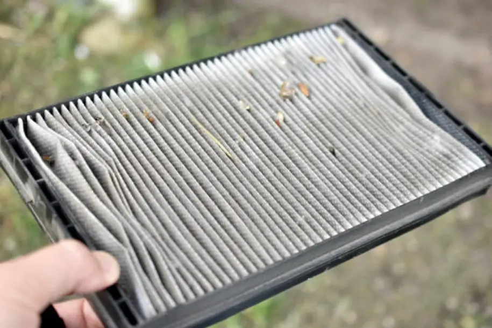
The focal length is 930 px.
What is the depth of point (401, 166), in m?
0.54
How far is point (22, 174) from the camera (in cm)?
49.8
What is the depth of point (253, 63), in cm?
58.4
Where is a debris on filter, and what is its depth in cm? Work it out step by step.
Position in the image: (213, 138)
Edges: (193, 117), (232, 157)
Span in pixels = sqrt((232 - 193)^2 + (157 - 117)^2) = 56 px
Physical span: about 3.2 cm
Depth = focal length * physical span / span in pixels = 930 * 3.2 / 56 = 53.1 cm
